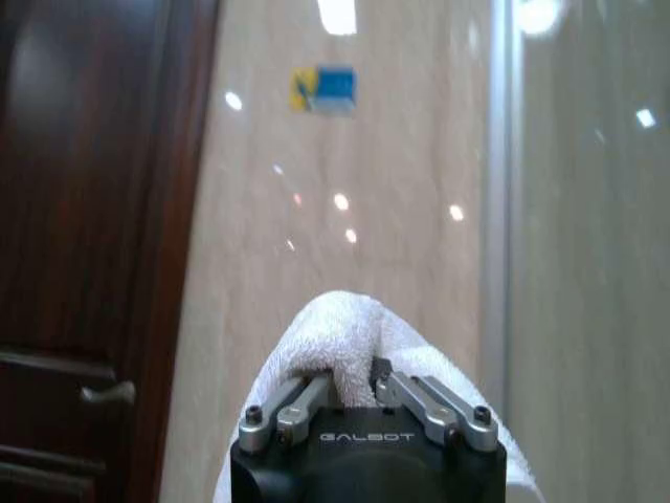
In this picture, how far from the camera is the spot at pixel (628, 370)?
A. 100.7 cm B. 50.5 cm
B
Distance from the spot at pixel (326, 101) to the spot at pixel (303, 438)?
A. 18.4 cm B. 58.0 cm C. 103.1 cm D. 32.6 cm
B
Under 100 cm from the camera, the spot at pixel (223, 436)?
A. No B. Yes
B
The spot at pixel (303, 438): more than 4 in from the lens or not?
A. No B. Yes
B
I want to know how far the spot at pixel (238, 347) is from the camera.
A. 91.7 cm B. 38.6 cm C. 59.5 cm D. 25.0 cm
C
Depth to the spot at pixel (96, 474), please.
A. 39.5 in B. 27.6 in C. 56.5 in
B
